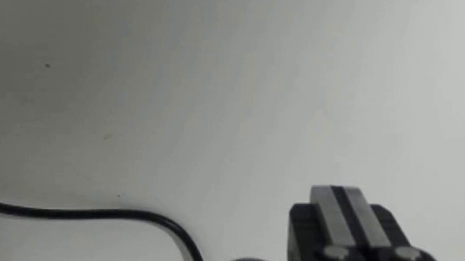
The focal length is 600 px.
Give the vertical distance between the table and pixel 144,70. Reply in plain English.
Its height is 0.0 in.
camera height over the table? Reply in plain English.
The camera is at 14.0 in.
